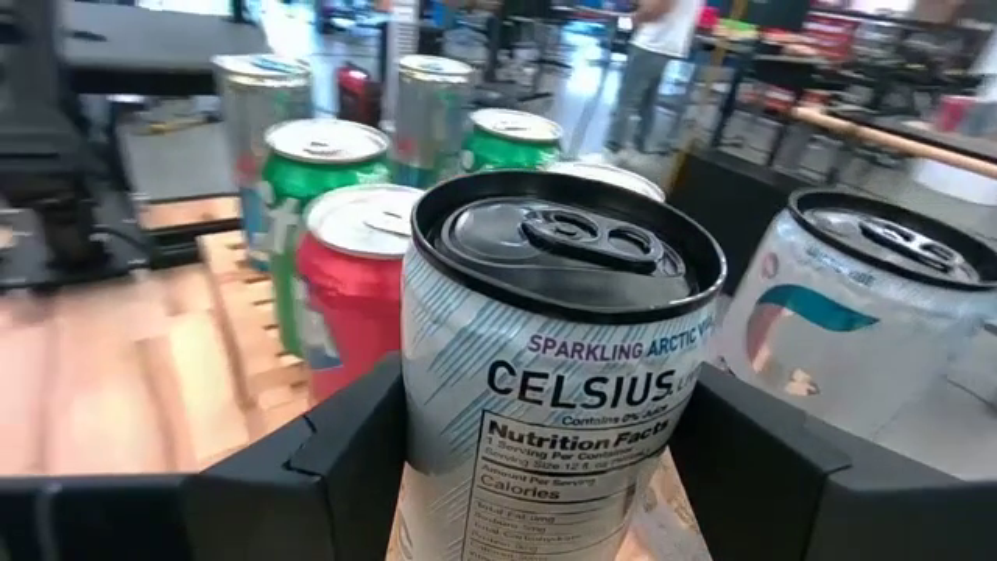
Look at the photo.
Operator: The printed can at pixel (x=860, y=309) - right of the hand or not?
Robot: yes
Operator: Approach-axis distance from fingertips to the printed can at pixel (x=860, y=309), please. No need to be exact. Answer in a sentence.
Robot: Along the gripper's pointing direction, the printed can at pixel (x=860, y=309) lies ahead of the fingertips by 2 cm.
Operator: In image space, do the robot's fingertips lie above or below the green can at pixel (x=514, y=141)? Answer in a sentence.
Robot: In the picture, the robot's fingertips are below the green can at pixel (x=514, y=141).
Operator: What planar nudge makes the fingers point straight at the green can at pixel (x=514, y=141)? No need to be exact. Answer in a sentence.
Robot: Depth aside, aligning with the green can at pixel (x=514, y=141) needs a move of 0 cm to the left and 3 cm up.
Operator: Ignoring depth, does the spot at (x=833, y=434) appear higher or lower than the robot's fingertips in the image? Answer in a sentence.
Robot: In the image, the spot at (x=833, y=434) appears lower than the robot's fingertips.
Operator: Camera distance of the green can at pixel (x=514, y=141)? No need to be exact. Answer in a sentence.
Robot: The green can at pixel (x=514, y=141) sits 29 cm from the camera.
